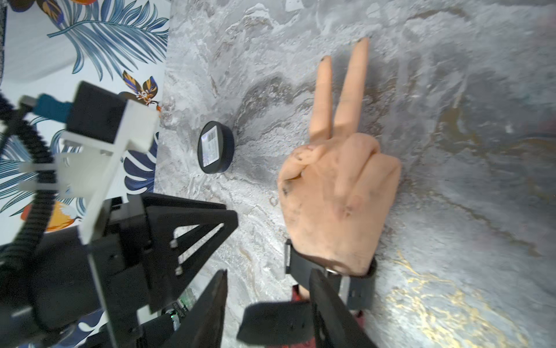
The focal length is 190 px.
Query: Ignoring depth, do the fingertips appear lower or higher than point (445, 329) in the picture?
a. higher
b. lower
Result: a. higher
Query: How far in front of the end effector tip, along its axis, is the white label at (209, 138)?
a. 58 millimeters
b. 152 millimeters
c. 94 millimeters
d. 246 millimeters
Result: d. 246 millimeters
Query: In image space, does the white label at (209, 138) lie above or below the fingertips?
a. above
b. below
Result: a. above
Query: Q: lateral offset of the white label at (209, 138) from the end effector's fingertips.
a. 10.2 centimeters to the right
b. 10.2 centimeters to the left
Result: b. 10.2 centimeters to the left
